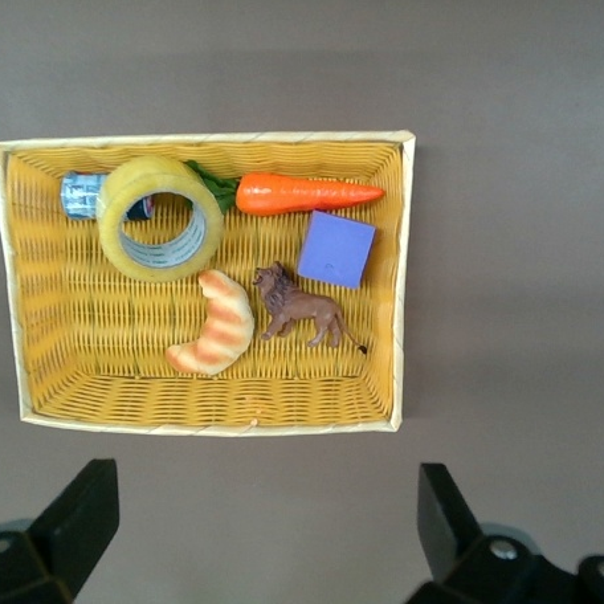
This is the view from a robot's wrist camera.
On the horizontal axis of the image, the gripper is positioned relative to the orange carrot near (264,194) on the right.
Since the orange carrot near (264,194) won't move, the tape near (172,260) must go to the right in the image to meet it.
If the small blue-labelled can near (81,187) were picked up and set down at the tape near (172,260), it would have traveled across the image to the right.
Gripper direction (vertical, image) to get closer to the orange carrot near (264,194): up.
